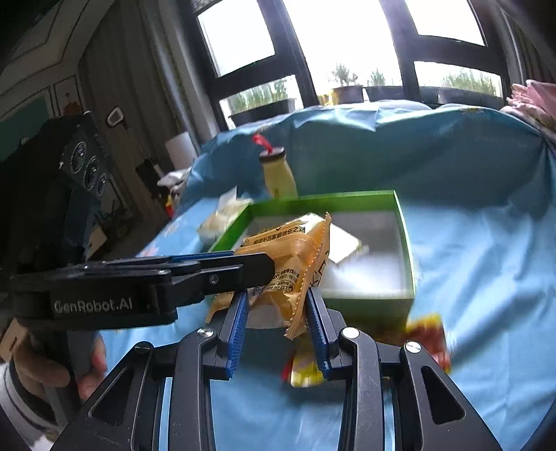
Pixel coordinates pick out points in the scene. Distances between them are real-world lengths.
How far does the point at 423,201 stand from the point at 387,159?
129 mm

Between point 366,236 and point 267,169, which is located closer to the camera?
point 366,236

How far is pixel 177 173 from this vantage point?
0.841 meters

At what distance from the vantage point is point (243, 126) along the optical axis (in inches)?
28.79

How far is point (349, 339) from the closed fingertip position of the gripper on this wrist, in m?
0.062

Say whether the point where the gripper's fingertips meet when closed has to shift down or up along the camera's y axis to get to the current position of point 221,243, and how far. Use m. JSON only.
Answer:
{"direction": "up", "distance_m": 0.026}

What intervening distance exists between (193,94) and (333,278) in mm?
1448

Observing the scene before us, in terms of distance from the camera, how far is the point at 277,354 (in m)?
0.221

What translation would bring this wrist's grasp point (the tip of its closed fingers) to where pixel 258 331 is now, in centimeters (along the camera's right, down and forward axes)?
(-2.4, 8.4, 12.5)

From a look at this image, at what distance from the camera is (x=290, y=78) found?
100.6cm

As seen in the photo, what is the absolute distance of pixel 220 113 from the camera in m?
1.288

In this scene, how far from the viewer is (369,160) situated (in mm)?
439

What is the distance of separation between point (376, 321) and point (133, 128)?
1.987m

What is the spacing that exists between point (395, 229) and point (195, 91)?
143.9 centimetres

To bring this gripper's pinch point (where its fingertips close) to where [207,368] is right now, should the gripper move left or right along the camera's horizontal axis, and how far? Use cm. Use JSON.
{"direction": "left", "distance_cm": 2.6}

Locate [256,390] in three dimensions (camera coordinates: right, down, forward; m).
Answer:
(-0.021, 0.164, 0.187)

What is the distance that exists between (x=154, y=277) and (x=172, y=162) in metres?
1.359

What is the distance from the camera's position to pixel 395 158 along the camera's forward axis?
405 mm

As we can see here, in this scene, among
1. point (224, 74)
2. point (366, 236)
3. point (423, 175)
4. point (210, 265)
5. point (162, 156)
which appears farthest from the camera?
point (162, 156)

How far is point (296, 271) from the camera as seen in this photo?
12.3 centimetres

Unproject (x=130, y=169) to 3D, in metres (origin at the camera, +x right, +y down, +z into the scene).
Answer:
(-1.493, -0.693, 1.755)

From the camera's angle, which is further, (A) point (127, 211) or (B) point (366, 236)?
(A) point (127, 211)

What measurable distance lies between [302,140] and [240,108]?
3.358ft

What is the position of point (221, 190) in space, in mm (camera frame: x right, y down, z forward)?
(-194, -163, 726)

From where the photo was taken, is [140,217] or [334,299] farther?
[140,217]

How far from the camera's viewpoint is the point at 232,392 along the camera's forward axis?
0.618ft

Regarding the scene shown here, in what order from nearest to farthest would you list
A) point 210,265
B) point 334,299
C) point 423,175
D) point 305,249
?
1. point 210,265
2. point 305,249
3. point 334,299
4. point 423,175
